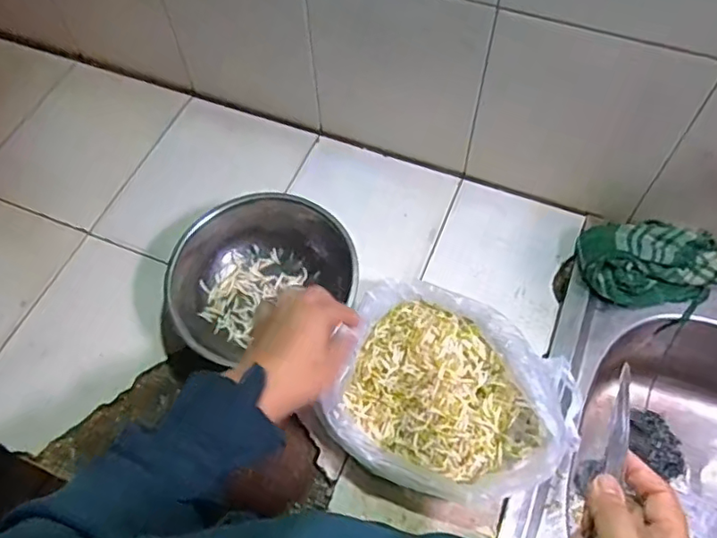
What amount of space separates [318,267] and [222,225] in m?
0.117

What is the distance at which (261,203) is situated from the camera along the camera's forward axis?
2.126ft

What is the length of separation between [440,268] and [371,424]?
8.23 inches

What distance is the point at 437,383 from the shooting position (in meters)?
0.557

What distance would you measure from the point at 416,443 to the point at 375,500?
0.221 ft

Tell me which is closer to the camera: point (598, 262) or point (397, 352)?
point (397, 352)

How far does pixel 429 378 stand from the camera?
55.5 cm

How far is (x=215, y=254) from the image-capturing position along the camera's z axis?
2.096ft

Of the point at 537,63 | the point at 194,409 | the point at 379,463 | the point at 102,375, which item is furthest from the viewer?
the point at 102,375

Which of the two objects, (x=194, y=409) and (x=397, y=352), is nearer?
(x=194, y=409)

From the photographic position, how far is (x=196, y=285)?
0.633 metres

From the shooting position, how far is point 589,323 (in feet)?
2.071

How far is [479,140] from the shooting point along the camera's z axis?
641 mm

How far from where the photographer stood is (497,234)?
27.01 inches

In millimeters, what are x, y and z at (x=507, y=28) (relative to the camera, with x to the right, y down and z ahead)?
(144, -233, 562)

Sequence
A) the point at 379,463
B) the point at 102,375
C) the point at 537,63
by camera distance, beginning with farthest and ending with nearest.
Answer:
the point at 102,375, the point at 537,63, the point at 379,463

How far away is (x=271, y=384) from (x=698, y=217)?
0.502 meters

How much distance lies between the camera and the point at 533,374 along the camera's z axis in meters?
0.540

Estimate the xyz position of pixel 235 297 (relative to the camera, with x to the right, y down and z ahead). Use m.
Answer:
(-0.139, 0.032, 0.648)

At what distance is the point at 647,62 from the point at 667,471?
0.454 meters

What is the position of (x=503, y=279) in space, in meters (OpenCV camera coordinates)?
(0.164, 0.012, 0.661)

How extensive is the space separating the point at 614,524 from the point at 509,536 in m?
0.224

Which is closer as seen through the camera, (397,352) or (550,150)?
(397,352)
